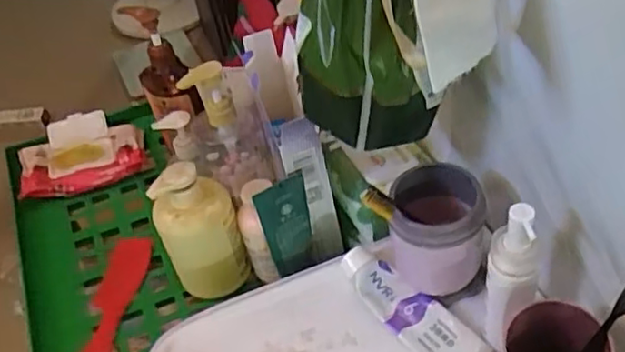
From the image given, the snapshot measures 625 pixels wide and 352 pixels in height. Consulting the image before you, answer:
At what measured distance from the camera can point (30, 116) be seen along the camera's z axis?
7.061 feet

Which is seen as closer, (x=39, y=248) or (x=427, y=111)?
(x=427, y=111)

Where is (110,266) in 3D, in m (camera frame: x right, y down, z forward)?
(-0.266, 0.120, 0.860)

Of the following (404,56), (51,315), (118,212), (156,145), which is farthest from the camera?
(156,145)

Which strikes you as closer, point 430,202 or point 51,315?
point 430,202

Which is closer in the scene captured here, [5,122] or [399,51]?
[399,51]

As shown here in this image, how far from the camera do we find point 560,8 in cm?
46.6

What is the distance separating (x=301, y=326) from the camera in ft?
2.048

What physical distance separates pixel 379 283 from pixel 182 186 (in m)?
0.236

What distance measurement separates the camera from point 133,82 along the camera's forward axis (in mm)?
2545

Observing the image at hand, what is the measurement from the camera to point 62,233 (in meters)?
0.906

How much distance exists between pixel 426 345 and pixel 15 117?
192.9cm

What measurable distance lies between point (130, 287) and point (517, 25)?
0.587 meters

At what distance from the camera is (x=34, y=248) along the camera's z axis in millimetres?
885

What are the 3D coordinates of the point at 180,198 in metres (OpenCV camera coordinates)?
(-0.142, 0.025, 0.702)

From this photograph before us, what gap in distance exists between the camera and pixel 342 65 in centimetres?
52.2

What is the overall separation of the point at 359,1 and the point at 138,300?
0.506 metres

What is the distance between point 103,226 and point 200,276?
0.750 feet

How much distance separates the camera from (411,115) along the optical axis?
0.539 m

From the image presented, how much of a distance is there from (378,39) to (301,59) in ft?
0.259

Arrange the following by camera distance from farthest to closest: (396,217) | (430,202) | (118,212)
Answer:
(118,212) > (430,202) > (396,217)

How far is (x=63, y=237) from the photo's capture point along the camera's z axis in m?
0.898

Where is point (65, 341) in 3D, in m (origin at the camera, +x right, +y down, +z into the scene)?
(-0.294, 0.198, 0.777)
